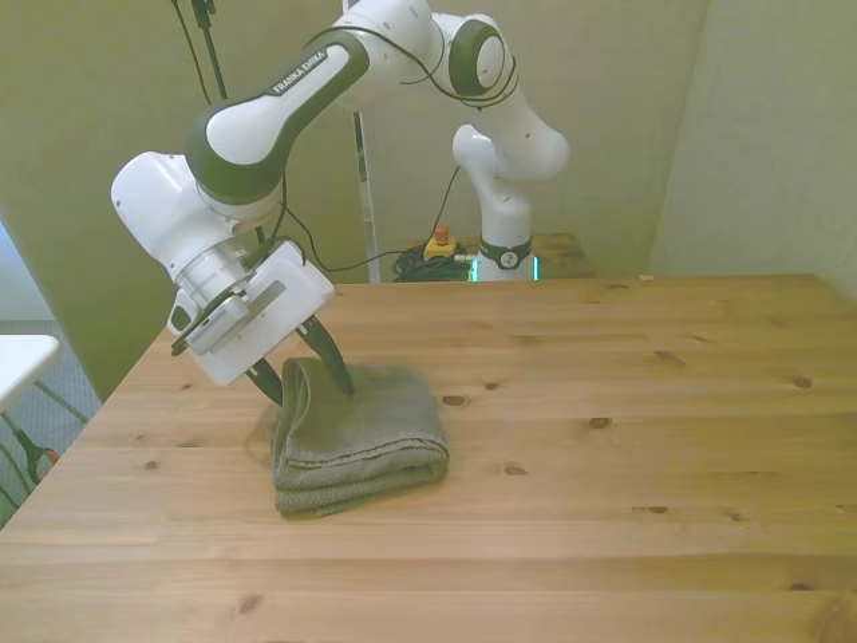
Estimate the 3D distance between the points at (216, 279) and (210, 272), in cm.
0.9
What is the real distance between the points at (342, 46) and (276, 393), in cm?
41.1
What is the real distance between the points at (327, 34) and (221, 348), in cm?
38.4
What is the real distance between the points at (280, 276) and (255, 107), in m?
0.172
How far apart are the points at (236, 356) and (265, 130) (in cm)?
26.0
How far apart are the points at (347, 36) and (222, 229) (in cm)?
26.6
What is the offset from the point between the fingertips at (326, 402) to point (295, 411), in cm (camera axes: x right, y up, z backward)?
-3.9, -1.2, -0.6
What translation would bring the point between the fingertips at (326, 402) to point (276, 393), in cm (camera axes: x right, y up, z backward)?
-6.0, 1.1, 0.0
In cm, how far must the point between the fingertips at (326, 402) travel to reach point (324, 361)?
6.2
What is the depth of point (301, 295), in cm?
57.5
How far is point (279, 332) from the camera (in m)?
0.599
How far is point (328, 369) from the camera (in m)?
0.607
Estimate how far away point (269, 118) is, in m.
0.538
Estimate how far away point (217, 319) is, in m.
0.613
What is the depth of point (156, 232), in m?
0.564
